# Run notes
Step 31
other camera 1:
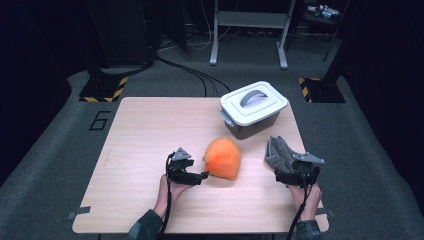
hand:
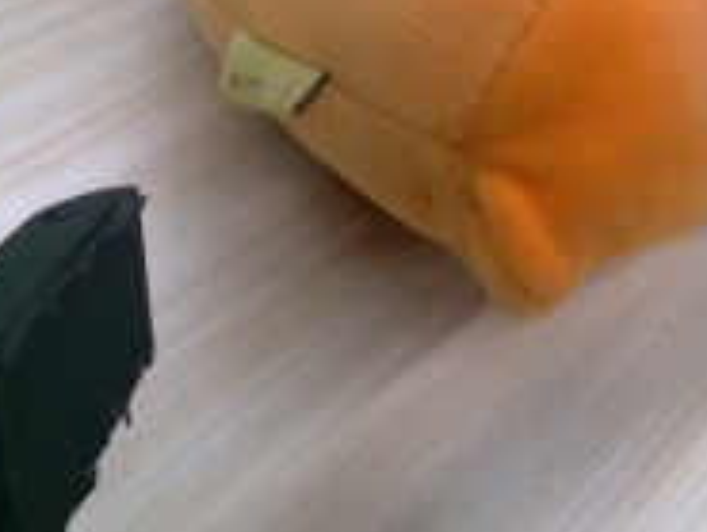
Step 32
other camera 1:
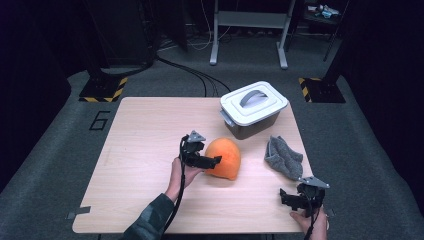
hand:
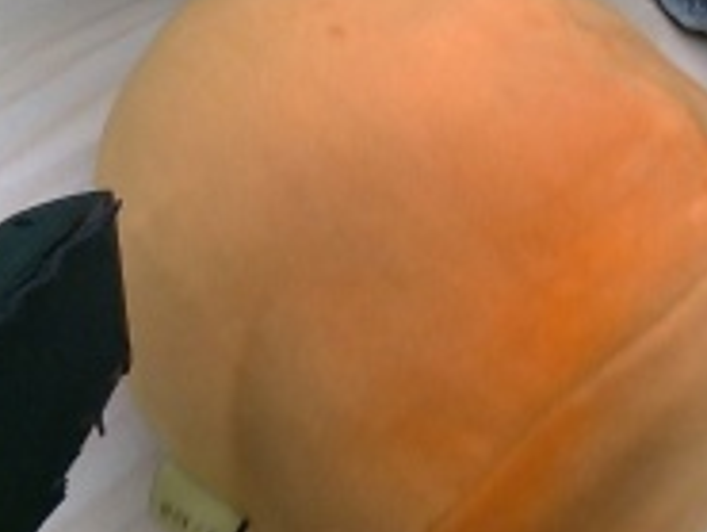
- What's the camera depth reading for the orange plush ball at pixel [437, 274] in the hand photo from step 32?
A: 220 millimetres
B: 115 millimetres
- B
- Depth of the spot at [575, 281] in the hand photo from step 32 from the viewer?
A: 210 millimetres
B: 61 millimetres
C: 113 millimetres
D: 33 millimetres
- C
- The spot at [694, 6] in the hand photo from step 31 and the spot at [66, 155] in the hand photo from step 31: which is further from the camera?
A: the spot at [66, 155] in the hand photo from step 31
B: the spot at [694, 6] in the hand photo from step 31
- A
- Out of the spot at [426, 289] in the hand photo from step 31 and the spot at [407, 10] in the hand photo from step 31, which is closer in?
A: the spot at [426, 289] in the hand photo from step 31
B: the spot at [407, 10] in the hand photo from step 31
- B
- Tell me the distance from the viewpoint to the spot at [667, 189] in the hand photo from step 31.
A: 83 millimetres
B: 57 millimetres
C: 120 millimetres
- C
